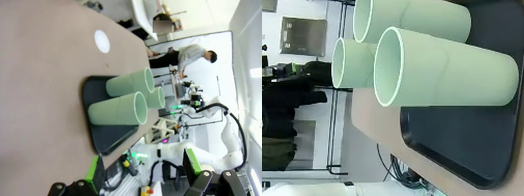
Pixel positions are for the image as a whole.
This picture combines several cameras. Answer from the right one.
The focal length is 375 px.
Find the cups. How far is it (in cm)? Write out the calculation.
Position in the image: (444, 72)
Edges: (446, 39), (446, 106)
Span in pixels = 106 - 39 = 67 px
True span ≈ 7.4 cm
Depth = focal length × true span / span in pixels = 375 × 7.4 / 67 = 41.4 cm
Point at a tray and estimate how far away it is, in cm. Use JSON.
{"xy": [501, 123], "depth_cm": 46.1}
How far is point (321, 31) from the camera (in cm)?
417.8
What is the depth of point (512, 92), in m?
0.431
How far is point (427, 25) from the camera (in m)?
0.497
